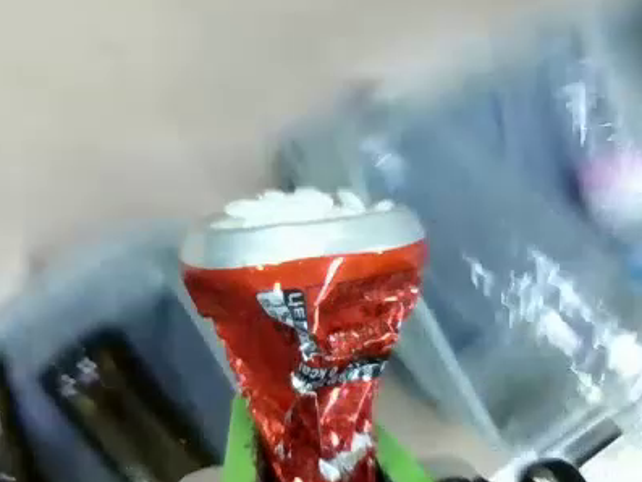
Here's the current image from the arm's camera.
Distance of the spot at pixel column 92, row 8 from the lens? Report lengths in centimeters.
Roughly 33.2 cm.
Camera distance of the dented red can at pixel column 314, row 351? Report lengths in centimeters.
The depth is 10.7 cm.
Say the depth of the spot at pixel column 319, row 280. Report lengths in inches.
Maybe 4.0 in.
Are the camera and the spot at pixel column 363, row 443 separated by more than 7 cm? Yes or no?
yes
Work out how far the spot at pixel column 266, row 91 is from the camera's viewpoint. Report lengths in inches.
Close to 14.2 in.
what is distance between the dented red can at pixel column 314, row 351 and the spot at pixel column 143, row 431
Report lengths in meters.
Somewhere around 0.228 m.
